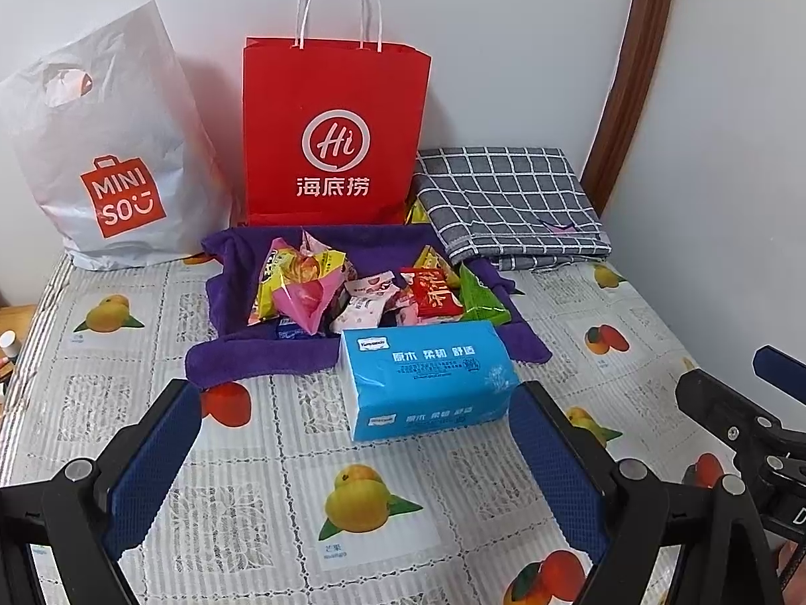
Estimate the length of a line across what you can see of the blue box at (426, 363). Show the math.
True span ≈ 9.9 cm
Opposite edges: (421, 325), (436, 430)
Span in the image = √((436 - 421)² + (430 - 325)²) = 106 px
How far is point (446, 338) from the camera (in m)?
0.37
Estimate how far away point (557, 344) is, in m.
0.46
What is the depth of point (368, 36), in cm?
51.0
